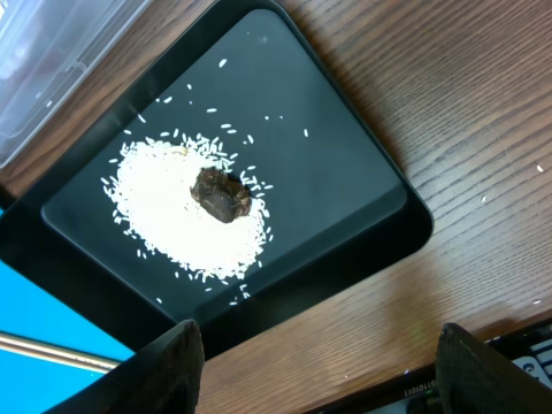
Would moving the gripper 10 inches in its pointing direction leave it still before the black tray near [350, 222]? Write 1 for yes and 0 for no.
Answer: 0
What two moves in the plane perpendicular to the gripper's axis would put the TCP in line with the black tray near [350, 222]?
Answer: 0.9 inches right, 2.4 inches down.
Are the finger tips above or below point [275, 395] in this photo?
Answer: Above.
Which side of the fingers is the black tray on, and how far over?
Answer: 0.9 inches right.
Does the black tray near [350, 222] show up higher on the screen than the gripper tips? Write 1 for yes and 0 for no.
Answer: 1.
